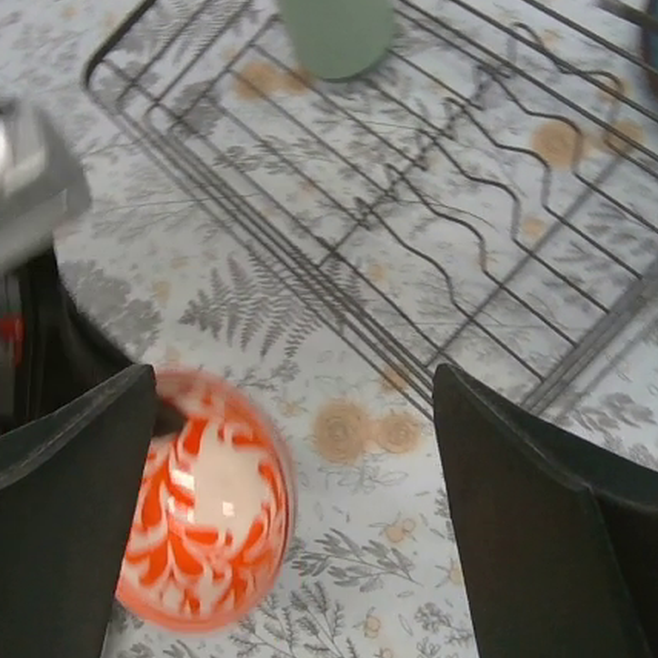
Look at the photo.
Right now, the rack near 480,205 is 0.342 m from the gripper tips.
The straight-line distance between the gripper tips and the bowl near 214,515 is 0.185 m.
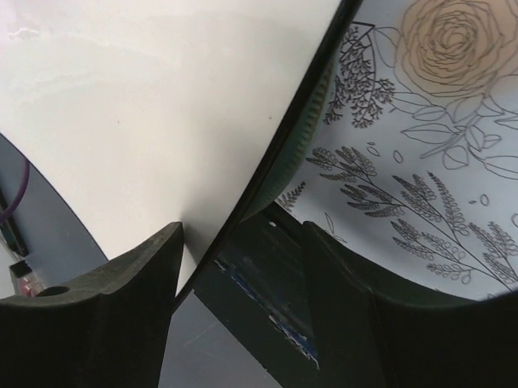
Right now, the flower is 0.107 m from the gripper tips.
